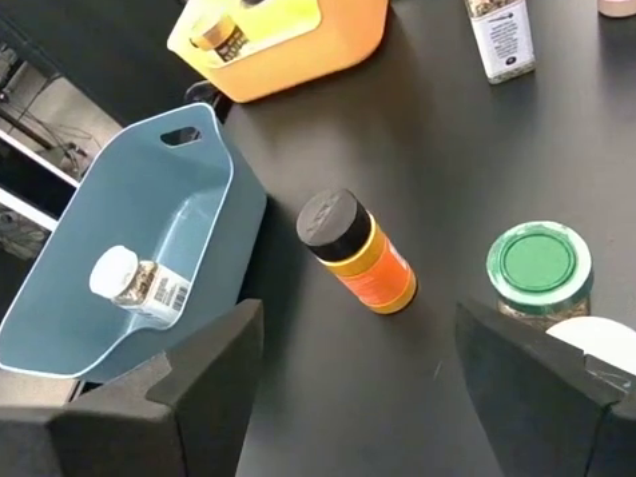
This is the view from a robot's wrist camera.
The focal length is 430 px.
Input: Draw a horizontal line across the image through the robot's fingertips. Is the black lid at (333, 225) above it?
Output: Yes
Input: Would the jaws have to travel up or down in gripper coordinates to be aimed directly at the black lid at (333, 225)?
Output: Down
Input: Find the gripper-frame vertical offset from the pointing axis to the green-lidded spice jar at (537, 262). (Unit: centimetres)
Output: Down 2.2 cm
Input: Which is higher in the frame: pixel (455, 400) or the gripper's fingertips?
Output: The gripper's fingertips
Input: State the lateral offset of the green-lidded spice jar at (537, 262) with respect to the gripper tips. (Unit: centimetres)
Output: Right 9.0 cm
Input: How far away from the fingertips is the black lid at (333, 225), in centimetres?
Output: 16.3 cm
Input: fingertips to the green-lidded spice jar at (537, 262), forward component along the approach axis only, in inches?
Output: 3.4 in
